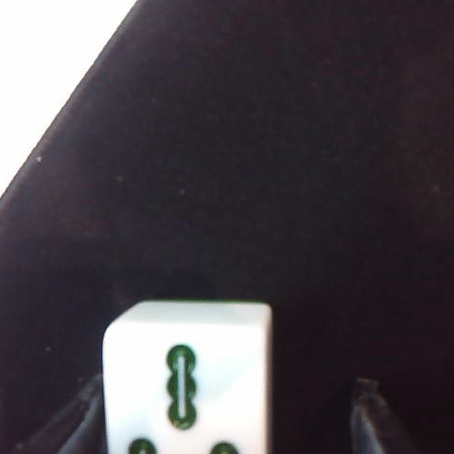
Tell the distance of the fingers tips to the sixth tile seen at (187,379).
1.3 cm.
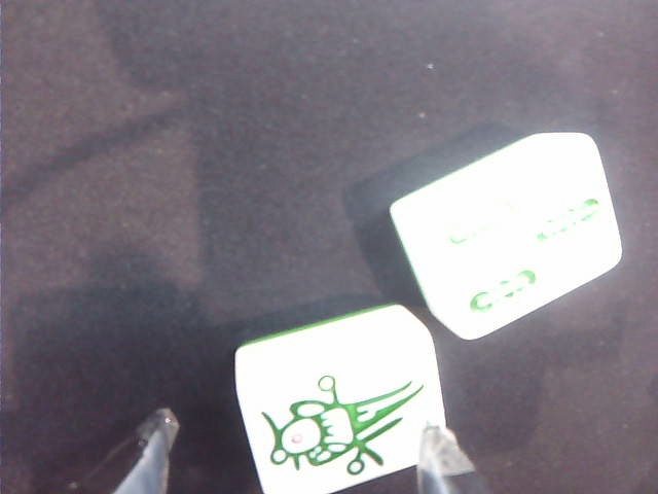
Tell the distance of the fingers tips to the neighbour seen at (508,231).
6.3 cm.
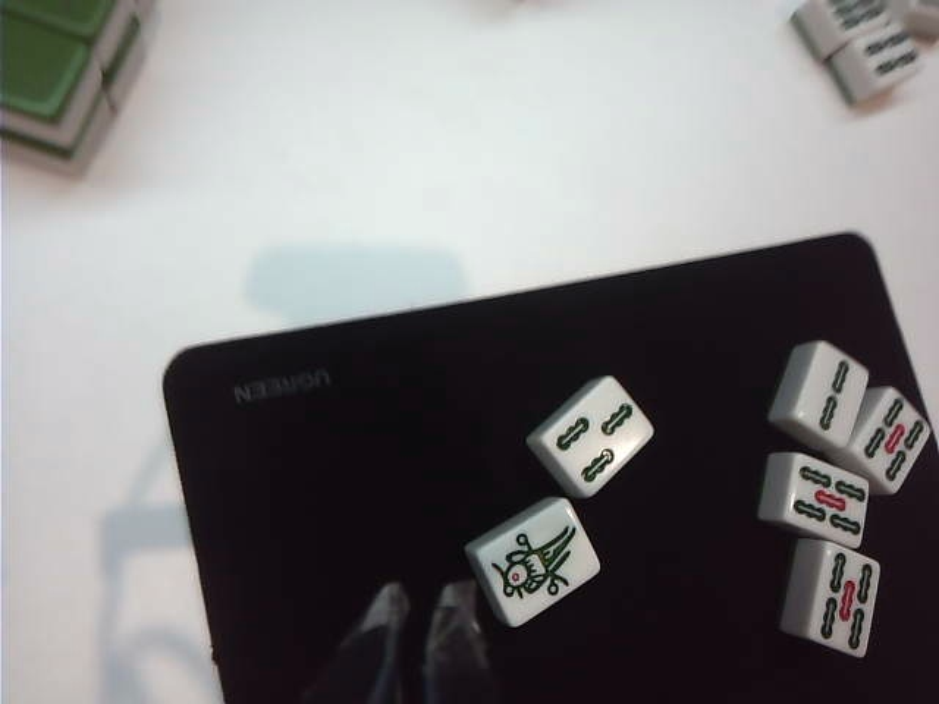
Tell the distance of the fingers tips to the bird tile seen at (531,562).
16.8 cm.
